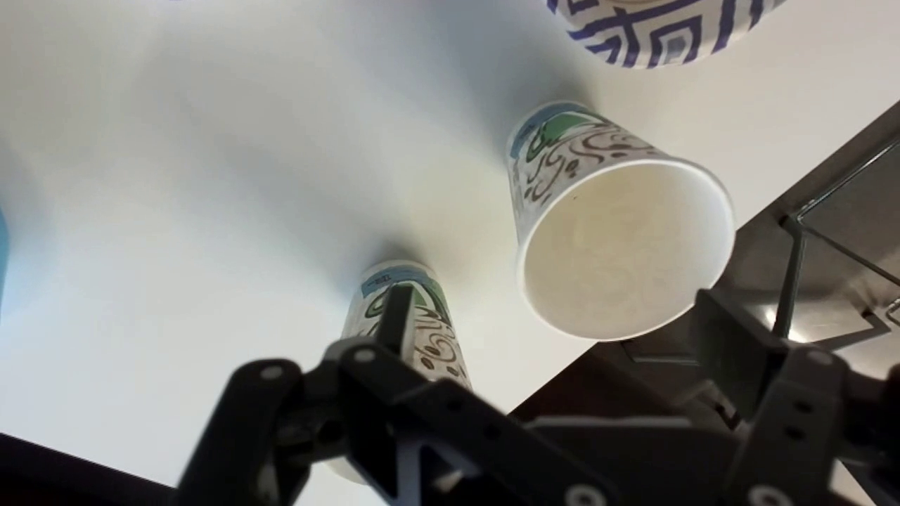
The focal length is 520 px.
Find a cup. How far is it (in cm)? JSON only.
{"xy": [623, 211], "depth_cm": 27.2}
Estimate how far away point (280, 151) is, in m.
0.286
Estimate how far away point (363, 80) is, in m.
0.269
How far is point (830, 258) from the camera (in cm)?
133.0
